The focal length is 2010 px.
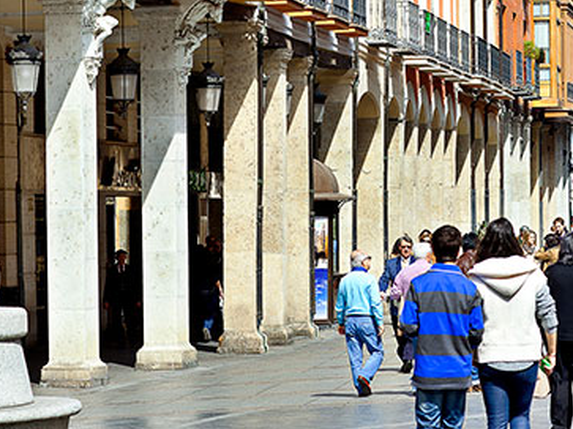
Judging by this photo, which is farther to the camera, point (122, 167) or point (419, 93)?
point (419, 93)

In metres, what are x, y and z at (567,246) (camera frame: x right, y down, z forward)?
(2.23, 0.26, 15.91)

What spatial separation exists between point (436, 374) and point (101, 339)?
19617 millimetres

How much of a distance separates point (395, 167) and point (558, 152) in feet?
99.2

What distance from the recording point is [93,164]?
75.1 feet

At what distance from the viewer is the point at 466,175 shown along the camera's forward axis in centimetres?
5099

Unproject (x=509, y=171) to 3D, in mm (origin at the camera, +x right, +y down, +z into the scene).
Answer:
(6408, -1246, 57649)

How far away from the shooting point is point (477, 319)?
11.7m

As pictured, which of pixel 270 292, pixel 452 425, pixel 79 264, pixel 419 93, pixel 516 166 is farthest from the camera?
pixel 516 166

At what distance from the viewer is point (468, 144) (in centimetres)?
5090

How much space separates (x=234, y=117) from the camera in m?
27.8

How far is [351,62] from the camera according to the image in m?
34.7

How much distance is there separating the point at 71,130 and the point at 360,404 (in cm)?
499

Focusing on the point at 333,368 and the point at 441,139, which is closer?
the point at 333,368

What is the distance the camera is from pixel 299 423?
1787 cm

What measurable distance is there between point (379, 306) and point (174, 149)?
486 centimetres

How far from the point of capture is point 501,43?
54682mm

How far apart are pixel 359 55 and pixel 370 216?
3785mm

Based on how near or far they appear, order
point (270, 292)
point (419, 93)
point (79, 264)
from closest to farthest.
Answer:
point (79, 264) → point (270, 292) → point (419, 93)

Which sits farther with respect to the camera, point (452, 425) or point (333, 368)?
point (333, 368)

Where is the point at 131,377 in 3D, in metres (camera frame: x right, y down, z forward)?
(-1.83, 1.93, 23.98)

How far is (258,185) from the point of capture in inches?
1101

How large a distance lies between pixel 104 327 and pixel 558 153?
130ft
